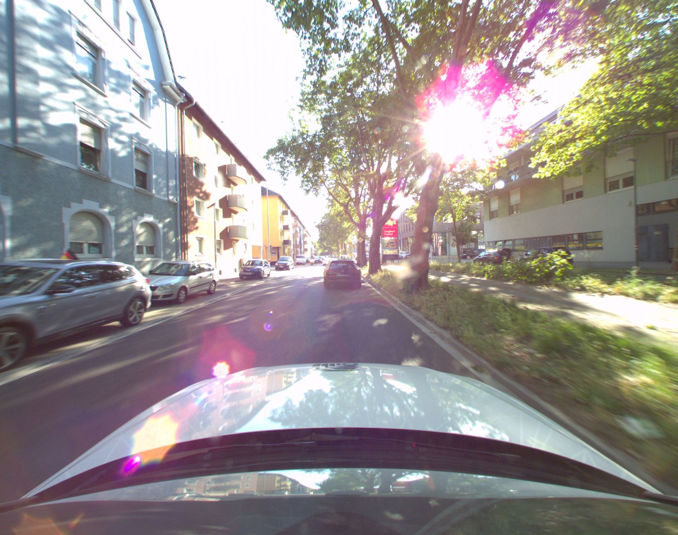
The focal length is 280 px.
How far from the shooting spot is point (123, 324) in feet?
22.1

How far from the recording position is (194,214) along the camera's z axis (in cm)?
1940

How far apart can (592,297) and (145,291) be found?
11084 mm

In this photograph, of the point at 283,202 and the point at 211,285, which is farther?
the point at 283,202

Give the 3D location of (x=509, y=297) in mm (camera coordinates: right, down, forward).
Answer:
(4404, 758, 7529)

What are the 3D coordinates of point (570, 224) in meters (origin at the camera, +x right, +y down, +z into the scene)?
(19.81, -3.65, 24.80)

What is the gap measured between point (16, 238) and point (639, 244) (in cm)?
3169

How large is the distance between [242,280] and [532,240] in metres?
28.6

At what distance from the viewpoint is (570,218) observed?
81.2ft

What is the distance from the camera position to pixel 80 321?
5.37 m

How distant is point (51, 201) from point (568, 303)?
15.4 meters

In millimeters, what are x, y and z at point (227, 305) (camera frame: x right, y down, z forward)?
(-3799, 1253, 9580)

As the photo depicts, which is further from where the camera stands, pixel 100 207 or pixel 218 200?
pixel 218 200

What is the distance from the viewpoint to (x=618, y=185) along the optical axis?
20.7m

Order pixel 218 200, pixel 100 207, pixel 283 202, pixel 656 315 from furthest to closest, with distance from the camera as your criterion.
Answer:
pixel 283 202 > pixel 218 200 > pixel 100 207 > pixel 656 315

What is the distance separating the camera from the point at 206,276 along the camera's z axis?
39.3 ft

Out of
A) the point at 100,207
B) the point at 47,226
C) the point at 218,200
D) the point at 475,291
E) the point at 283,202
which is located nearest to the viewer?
the point at 475,291

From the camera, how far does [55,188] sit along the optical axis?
9405mm

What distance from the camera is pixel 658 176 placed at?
18.1 meters

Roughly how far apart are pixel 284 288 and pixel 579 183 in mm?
25909

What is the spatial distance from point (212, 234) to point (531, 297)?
2089 cm

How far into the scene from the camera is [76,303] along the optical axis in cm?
527

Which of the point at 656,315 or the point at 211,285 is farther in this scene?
the point at 211,285
